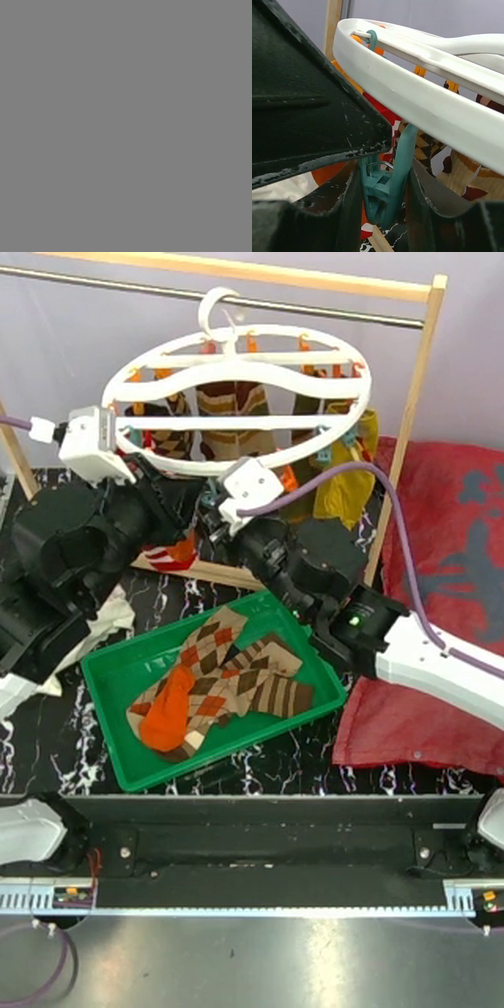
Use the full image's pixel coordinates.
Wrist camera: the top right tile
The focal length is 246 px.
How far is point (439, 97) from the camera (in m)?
0.091
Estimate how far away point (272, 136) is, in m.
0.077
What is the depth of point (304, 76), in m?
0.081
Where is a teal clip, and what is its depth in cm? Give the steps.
Pixel: (380, 193)
Edges: (359, 167), (406, 178)
Span in pixels = sqrt((406 - 359)^2 + (178 - 167)^2) = 48 px
True span: about 2.3 cm
Distance from the camera = focal length * true span / span in pixels = 246 * 2.3 / 48 = 11.8 cm
